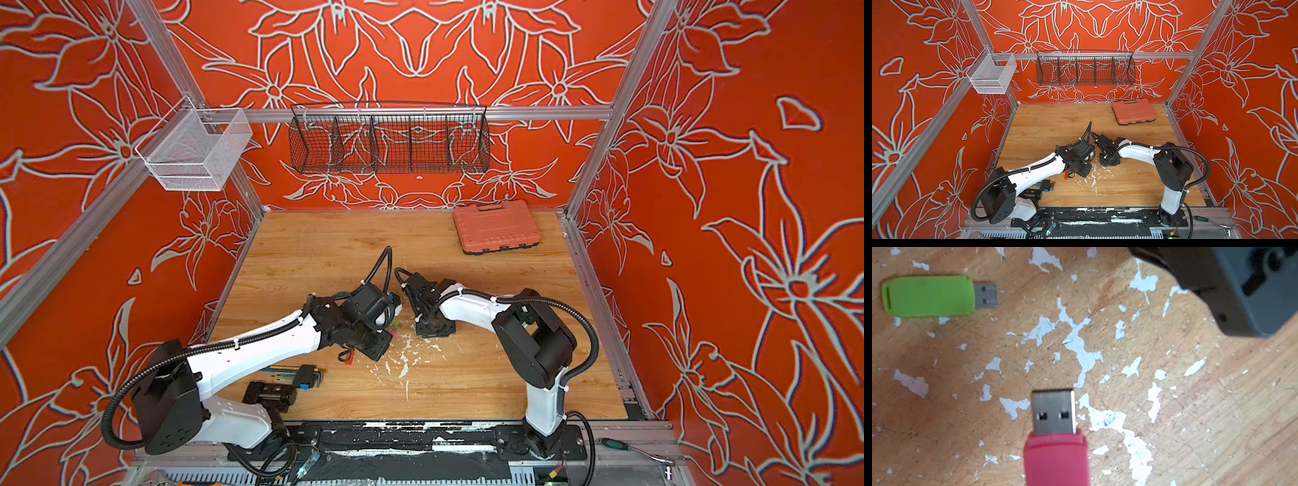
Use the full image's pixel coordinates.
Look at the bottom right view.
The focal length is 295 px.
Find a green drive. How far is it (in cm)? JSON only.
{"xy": [928, 295], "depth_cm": 14.8}
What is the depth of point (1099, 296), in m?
0.17
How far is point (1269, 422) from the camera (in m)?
0.19
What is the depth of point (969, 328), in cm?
16.0
